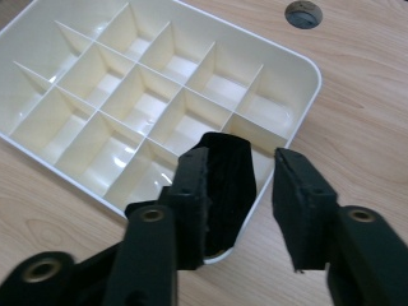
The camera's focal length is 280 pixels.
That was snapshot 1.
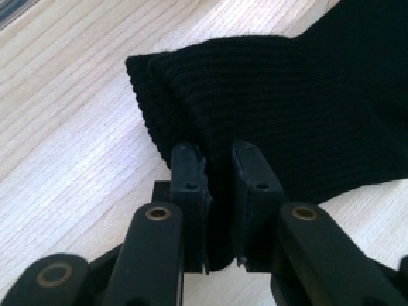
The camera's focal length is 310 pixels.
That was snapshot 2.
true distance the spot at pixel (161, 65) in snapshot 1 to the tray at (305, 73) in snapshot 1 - 6.6 in
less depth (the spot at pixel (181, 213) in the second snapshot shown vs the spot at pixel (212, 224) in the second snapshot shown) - The spot at pixel (181, 213) in the second snapshot shown
